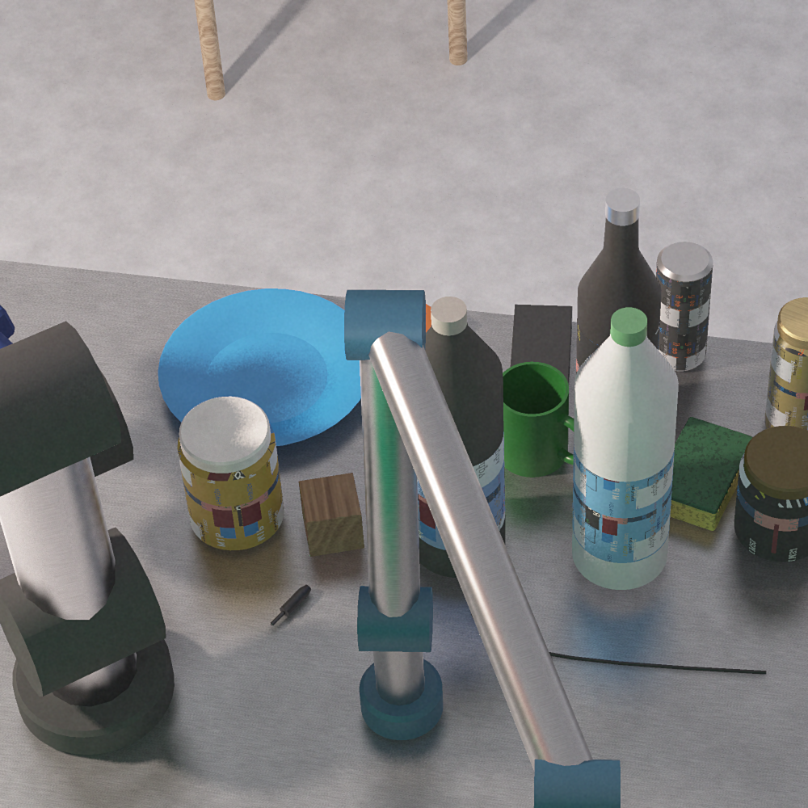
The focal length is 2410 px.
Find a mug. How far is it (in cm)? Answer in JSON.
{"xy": [536, 419], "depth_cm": 222.6}
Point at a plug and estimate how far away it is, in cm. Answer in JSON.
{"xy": [292, 603], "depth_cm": 218.9}
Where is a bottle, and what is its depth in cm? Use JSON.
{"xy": [623, 457], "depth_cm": 205.6}
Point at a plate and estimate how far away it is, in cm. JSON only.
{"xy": [264, 360], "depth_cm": 239.6}
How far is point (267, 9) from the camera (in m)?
3.853
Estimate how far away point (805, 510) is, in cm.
214.9
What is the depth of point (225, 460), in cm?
215.1
